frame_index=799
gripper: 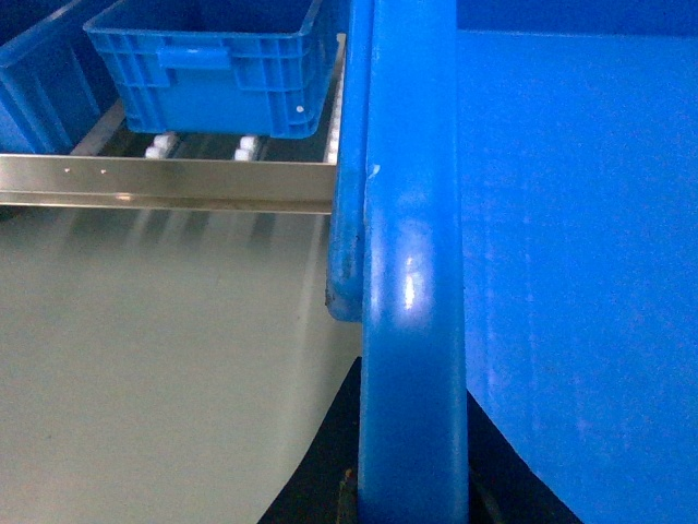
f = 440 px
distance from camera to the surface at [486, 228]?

Roughly 23.9 centimeters.

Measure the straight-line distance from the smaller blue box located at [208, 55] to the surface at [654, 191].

Roughly 59.6 centimeters.

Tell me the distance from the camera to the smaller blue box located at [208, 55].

Roughly 62.3 centimeters.

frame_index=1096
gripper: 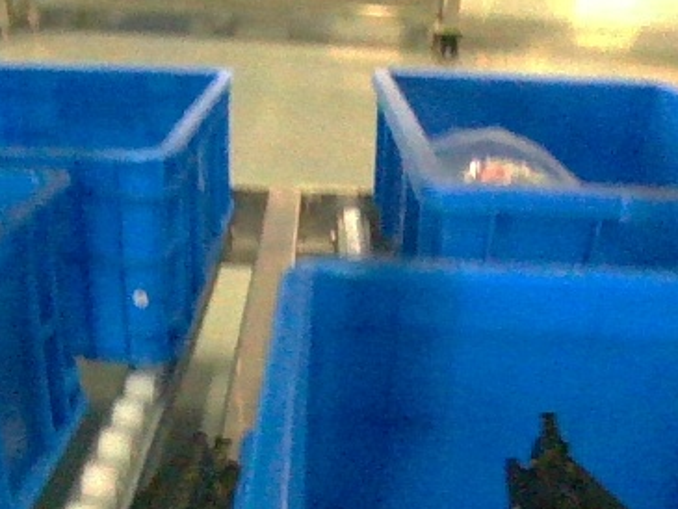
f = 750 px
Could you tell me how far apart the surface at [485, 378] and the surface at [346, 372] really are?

Roughly 6.2 centimeters.

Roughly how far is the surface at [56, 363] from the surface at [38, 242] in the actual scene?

Roughly 7.8 centimeters.

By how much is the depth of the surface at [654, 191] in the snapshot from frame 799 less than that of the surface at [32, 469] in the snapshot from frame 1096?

16.3 centimeters.

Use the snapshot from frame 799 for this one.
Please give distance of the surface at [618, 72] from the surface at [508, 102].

Roughly 7.5 centimeters.

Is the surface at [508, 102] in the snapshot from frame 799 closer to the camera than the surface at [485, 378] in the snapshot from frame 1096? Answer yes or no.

Yes.

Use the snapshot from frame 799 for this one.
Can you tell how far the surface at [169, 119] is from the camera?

Roughly 72.7 centimeters.

